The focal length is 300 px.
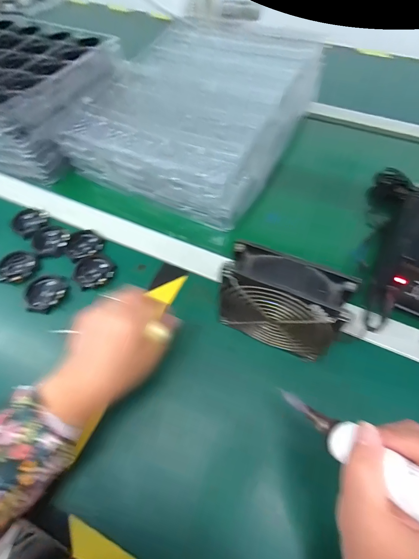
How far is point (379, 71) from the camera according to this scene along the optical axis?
2.697ft

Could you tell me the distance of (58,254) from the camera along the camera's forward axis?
0.428 metres

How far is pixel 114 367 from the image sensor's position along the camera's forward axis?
0.918 ft

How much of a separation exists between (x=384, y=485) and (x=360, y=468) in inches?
0.54

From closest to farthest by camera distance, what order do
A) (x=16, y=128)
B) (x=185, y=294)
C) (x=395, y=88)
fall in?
(x=185, y=294)
(x=16, y=128)
(x=395, y=88)

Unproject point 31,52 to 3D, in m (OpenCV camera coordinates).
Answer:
(-0.337, -0.431, 0.569)

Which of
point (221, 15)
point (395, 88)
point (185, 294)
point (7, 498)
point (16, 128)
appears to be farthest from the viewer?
point (221, 15)

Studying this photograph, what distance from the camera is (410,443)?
182 mm

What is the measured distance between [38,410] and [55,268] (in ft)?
0.725

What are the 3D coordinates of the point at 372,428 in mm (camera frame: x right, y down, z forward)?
(102, 94, 188)

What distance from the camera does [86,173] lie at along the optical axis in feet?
1.727

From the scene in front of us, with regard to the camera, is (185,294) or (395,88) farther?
(395,88)

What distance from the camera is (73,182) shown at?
1.771 feet

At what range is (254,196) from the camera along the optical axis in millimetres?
475

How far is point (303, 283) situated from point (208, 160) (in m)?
0.264

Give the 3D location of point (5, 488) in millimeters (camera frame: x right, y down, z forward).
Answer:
(-161, 165, 236)

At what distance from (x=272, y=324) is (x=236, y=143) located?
0.300 metres

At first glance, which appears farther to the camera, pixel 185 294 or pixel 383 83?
pixel 383 83

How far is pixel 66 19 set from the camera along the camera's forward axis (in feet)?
3.288

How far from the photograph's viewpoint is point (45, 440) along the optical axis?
25.1 centimetres

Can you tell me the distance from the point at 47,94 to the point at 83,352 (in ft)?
1.409

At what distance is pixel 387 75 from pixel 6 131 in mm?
928

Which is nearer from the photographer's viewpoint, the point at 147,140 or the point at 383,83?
the point at 147,140
